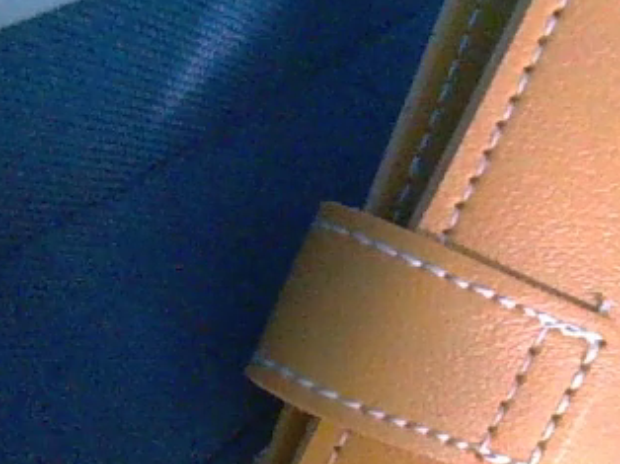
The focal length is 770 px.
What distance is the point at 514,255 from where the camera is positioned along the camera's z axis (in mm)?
79

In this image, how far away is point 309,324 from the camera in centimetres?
7.7

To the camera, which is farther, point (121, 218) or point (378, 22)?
point (378, 22)

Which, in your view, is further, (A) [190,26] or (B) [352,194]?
(B) [352,194]

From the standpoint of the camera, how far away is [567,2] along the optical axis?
7.6 centimetres

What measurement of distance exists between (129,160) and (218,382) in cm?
2.8

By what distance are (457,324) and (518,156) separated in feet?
0.058

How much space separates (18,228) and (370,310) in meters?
0.034

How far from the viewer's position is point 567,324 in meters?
0.079

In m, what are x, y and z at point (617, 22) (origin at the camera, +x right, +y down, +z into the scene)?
(0.029, -0.020, 0.077)

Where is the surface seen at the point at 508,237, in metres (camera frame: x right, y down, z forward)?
(0.020, 0.001, 0.079)

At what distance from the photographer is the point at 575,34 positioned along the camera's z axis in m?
0.077

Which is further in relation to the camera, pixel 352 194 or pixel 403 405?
pixel 352 194

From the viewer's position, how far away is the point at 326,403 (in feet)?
0.249

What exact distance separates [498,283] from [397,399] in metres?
0.015

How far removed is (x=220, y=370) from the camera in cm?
8.7

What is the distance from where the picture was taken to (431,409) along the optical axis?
7.7cm

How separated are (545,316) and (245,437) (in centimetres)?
3.8

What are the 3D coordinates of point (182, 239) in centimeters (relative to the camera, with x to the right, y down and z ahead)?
(-1.3, 0.1, 8.1)

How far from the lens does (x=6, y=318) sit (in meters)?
0.067
